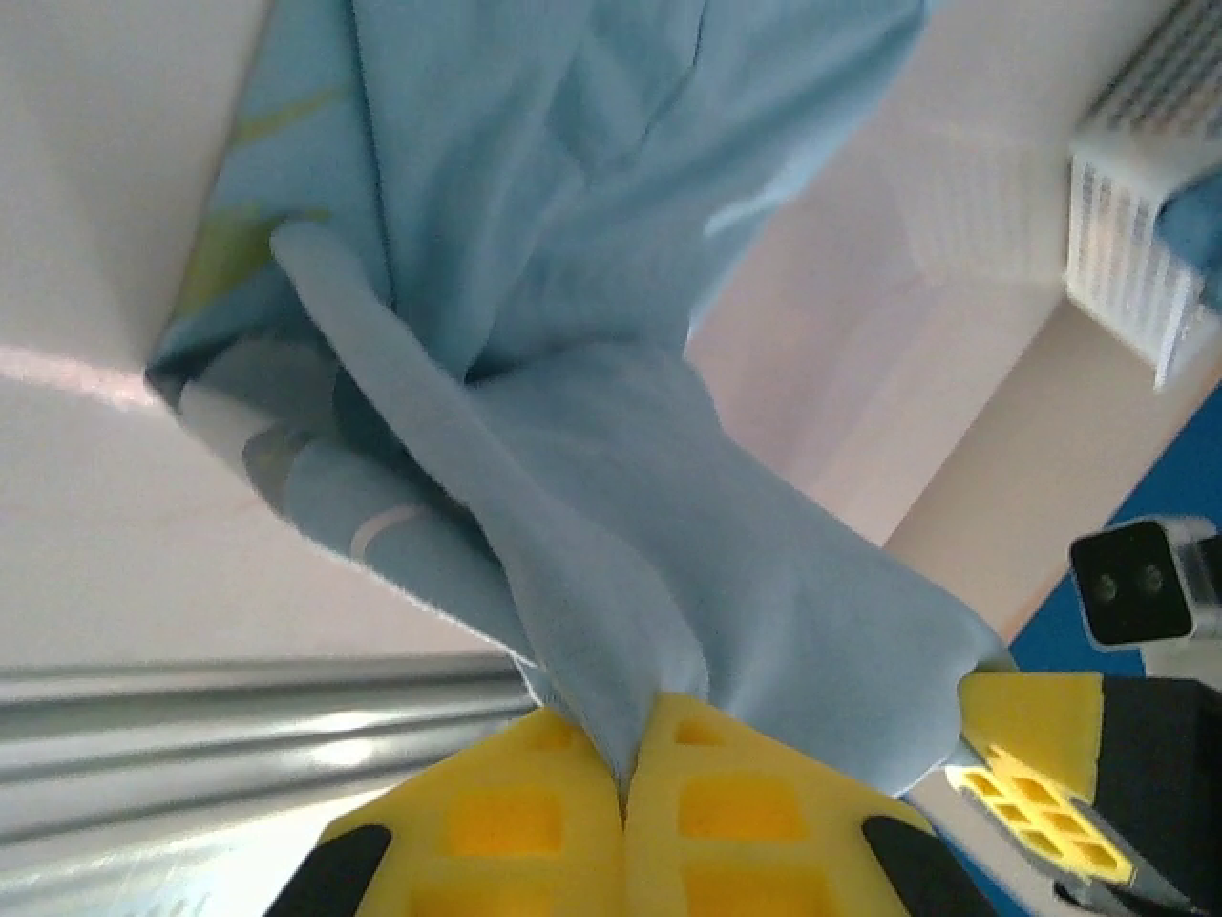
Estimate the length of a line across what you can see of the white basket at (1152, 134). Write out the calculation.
True size ≈ 21.7 cm
Edge pixels: (1143, 50), (1143, 358)
Size in the image = 358 − 50 = 308 px
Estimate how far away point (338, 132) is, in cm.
19.2
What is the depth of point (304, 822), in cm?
35.1
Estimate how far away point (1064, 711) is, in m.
0.203
